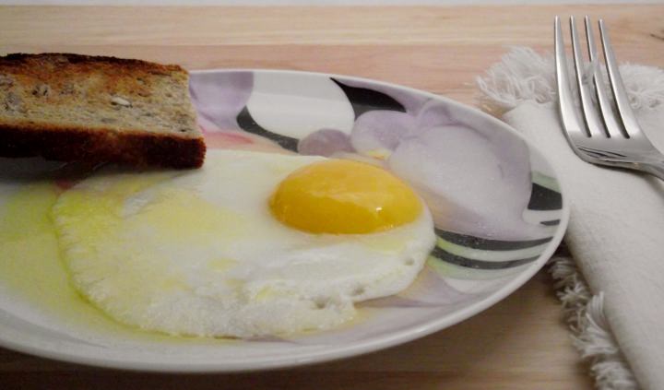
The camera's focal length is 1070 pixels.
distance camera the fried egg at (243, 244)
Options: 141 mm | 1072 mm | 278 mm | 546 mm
278 mm
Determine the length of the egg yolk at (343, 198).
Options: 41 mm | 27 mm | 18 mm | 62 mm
41 mm
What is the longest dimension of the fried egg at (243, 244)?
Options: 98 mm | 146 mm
98 mm
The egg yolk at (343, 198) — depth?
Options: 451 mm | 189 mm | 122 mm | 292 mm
292 mm
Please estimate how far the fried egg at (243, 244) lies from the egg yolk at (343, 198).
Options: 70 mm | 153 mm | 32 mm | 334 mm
32 mm
